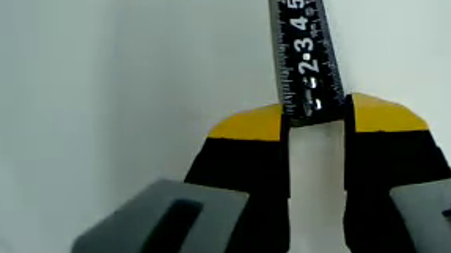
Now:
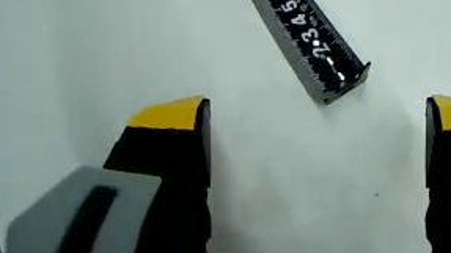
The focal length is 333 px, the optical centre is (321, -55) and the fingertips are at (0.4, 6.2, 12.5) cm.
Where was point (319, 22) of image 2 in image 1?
[319, 35]
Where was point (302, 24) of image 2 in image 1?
[300, 29]
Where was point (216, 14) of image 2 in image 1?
out of view
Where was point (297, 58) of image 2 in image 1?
[280, 66]
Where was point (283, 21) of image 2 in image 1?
[282, 18]
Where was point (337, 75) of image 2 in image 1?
[312, 102]
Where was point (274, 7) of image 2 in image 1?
out of view
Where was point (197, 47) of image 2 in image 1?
[190, 18]
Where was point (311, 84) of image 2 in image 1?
[283, 101]
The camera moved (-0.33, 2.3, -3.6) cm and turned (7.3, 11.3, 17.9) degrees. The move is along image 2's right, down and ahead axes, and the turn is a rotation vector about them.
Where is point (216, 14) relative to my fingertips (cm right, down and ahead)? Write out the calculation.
In image 1: out of view, so can't triangulate
Depth ≈ 17.7 cm
Right of the camera ≈ -5.9 cm
Down from the camera ≈ 3.9 cm
Offset = (right, down, depth) - fingertips = (-5.9, 3.9, 17.7) - (0.4, 6.2, 12.5) = (-6.3, -2.3, 5.2) cm
Is that point where the fingertips would close? no
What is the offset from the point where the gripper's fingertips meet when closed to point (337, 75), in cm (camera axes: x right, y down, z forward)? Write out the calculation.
In image 1: (312, 102)
Lens distortion: too large to triangulate
Depth ≈ 13.9 cm
Right of the camera ≈ 0.7 cm
Down from the camera ≈ 5.7 cm
Offset = (right, down, depth) - fingertips = (0.7, 5.7, 13.9) - (0.4, 6.2, 12.5) = (0.3, -0.5, 1.4) cm
Is that point where the fingertips would close? maybe
